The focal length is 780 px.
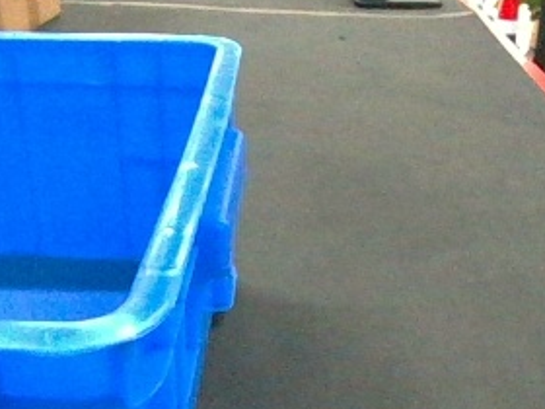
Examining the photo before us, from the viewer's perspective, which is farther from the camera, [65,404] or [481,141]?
[481,141]

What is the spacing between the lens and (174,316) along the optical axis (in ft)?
0.81

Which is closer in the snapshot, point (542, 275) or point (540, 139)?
point (542, 275)

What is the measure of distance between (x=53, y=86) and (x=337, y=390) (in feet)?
0.84

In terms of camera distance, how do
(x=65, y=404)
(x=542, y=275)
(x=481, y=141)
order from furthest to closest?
(x=481, y=141)
(x=542, y=275)
(x=65, y=404)

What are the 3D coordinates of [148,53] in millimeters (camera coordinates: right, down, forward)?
(-74, -89, 480)

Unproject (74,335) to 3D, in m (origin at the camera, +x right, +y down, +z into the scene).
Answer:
(-0.052, 0.034, 0.200)

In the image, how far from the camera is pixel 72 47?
480mm

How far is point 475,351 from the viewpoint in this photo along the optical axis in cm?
49.2

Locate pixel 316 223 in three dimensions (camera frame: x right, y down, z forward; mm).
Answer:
(37, 17, 663)

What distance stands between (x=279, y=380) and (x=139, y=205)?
0.511 feet

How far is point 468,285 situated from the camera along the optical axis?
1.877ft

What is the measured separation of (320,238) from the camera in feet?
2.09

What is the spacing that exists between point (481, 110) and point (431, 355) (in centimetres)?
54.1

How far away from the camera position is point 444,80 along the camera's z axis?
41.94 inches

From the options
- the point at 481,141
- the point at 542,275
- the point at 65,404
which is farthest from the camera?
the point at 481,141

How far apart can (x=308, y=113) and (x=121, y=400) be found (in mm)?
738

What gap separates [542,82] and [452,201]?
0.43m

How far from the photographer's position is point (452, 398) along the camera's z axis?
44.7cm

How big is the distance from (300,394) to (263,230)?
8.68 inches

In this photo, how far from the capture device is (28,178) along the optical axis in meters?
0.52

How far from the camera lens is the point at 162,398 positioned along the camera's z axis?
246mm
